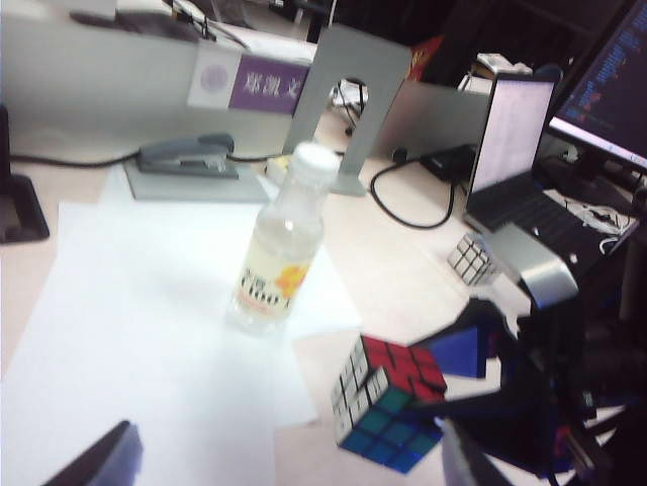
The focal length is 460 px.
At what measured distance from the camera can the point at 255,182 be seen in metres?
0.684

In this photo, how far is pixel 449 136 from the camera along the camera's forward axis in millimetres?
1001

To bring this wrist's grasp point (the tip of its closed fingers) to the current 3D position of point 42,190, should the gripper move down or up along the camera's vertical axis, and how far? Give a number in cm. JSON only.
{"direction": "up", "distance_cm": 9.7}

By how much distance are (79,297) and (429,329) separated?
392mm

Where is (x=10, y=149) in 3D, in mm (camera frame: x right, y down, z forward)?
(-372, -110, 532)

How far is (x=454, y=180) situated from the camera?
0.966 m

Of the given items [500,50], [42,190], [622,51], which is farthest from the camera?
[500,50]

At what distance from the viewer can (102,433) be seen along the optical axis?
0.345m

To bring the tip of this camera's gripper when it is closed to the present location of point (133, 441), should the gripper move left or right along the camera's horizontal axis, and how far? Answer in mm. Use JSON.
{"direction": "left", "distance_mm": 30}

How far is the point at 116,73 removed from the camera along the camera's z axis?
0.540 metres

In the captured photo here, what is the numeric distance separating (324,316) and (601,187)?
1.150 meters

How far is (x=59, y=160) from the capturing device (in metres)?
0.556

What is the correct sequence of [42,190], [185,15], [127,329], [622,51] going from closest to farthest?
[127,329] < [42,190] < [185,15] < [622,51]

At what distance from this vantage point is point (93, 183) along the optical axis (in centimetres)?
55.2

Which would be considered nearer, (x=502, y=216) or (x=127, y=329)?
(x=127, y=329)

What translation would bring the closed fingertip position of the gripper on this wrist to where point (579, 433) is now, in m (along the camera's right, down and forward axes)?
(0.144, 0.066, 0.157)

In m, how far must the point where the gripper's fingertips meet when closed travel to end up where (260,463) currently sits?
0.314

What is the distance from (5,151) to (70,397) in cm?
29.0

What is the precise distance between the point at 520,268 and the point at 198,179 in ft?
1.584

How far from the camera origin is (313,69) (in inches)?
26.39

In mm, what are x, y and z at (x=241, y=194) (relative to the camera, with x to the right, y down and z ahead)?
(-128, -69, 645)

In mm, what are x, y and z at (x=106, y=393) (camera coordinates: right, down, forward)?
(-180, 119, 369)

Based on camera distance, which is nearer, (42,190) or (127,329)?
(127,329)

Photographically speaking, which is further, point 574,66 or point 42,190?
point 574,66

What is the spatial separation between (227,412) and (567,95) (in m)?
1.032

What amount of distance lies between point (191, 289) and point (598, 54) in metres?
1.010

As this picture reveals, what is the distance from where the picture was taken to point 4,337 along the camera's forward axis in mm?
372
